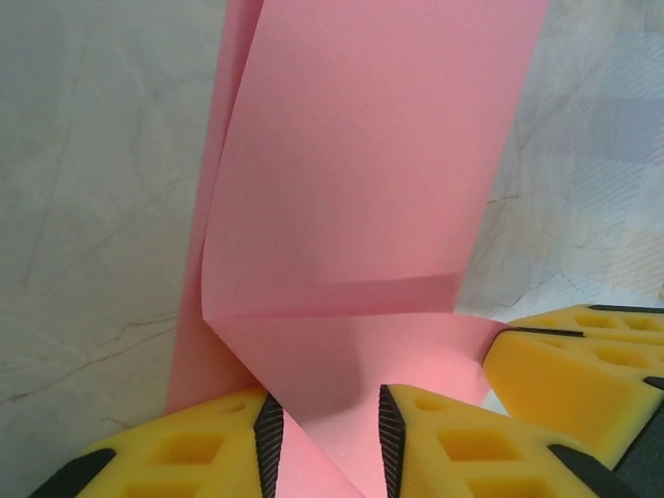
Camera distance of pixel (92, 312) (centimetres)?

6.2 centimetres from the camera.

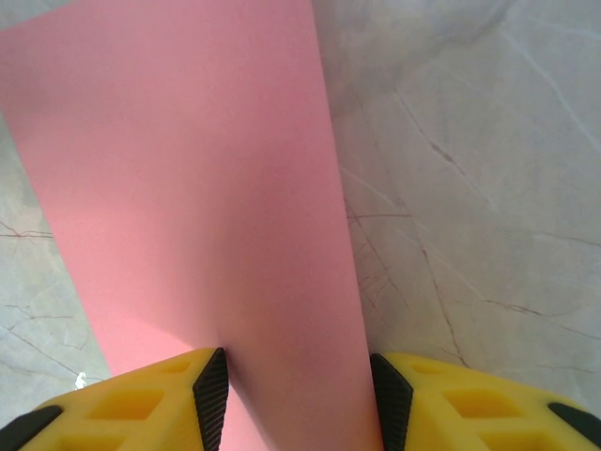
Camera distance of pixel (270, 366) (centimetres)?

9.2 centimetres from the camera.

